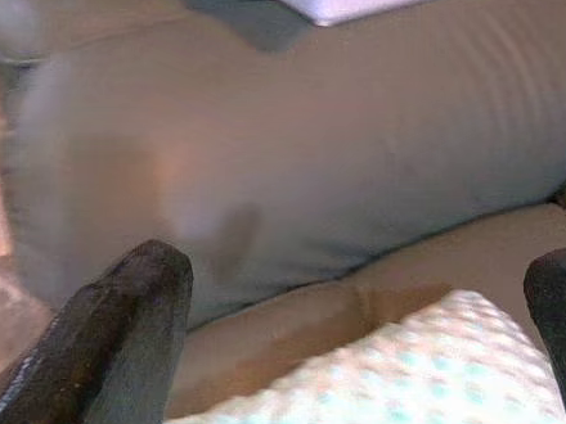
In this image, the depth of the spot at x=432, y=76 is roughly 41.8cm.
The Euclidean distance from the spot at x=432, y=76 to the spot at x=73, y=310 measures 39.5cm.
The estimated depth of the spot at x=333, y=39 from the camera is 42.6cm.
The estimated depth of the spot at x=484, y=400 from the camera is 27.8cm.
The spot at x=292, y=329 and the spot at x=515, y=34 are 32.0cm apart.
